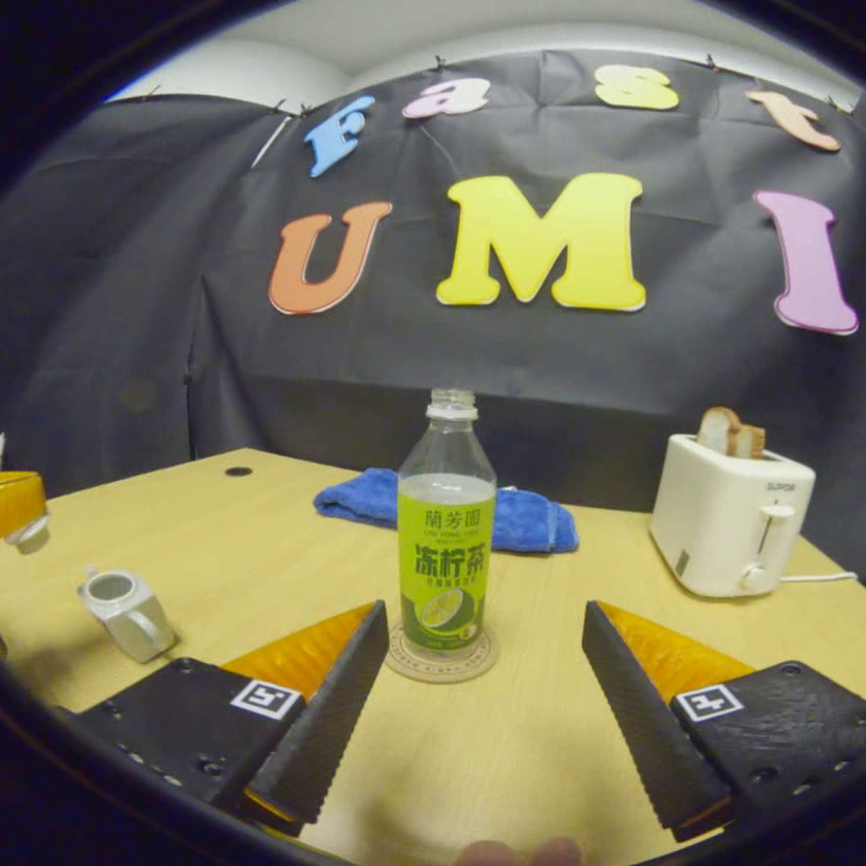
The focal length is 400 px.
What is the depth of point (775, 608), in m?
0.284
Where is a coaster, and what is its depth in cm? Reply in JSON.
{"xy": [427, 669], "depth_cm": 22.0}
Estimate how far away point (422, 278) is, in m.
0.610
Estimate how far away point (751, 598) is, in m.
0.309
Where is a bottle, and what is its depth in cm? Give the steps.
Pixel: (444, 473)
Edges: (398, 522), (492, 522)
Size in pixels = 492 - 398 = 94 px
Physical size: about 5.0 cm
Distance from the camera = focal length * physical size / size in pixels = 400 * 5.0 / 94 = 21.3 cm
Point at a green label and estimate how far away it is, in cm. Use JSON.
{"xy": [444, 531], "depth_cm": 19.9}
